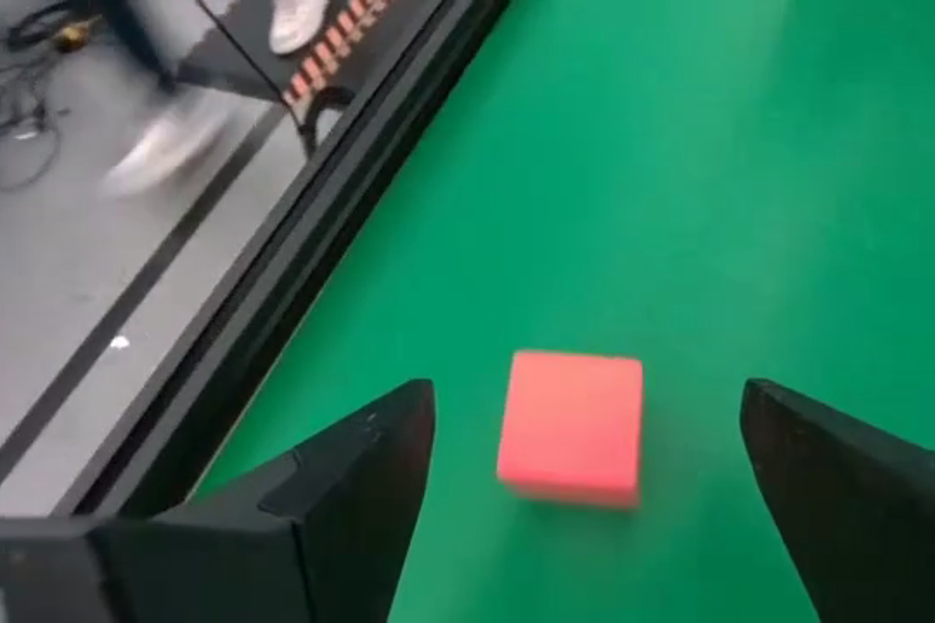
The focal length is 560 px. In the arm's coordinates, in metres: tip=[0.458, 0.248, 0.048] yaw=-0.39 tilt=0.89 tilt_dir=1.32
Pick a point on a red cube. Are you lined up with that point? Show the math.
Red cube: pixel (572, 424)
Going straight down, the gripper lands at: (589, 421)
Offset right in the image ≈ -0.003 m
Offset up in the image ≈ 0.000 m
Image right, in the arm's axes = (cos(yaw), sin(yaw)) = (cos(-0.39), sin(-0.39)) = (0.925, -0.380)
Image up, in the arm's axes = (-sin(yaw), cos(yaw)) = (0.380, 0.925)
Move = offset right · image right + offset up · image up = -0.003 · (0.925, -0.380) + 0.000 · (0.380, 0.925) = (-0.003, 0.001) m
Goal = tip + move = (0.458, 0.248) + (-0.003, 0.001) = (0.455, 0.249) m
Distance to move = √((-0.003)² + 0.001²) = 0.003 m
Lined up (within 0.02 m)? 0.003 < 0.02, so yes
